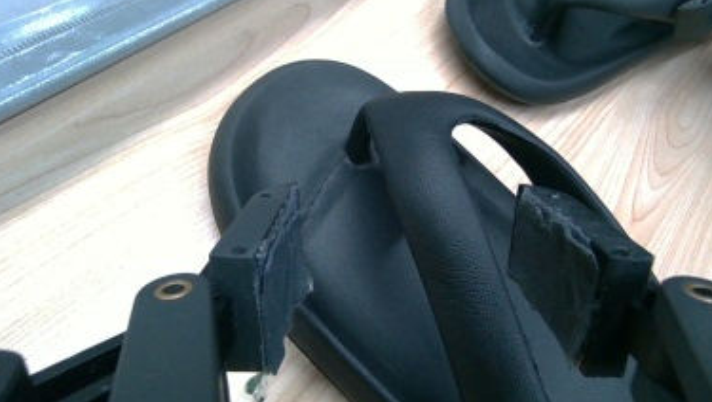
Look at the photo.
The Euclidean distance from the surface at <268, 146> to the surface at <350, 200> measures 0.043 m.
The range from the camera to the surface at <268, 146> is 0.181 m.
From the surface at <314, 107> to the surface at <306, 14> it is 0.080 m.
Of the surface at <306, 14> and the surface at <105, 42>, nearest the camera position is the surface at <105, 42>.
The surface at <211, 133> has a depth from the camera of 0.192 m.
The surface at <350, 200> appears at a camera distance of 0.175 m.
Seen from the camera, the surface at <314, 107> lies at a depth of 0.196 m.
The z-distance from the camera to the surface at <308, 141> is 0.187 m.
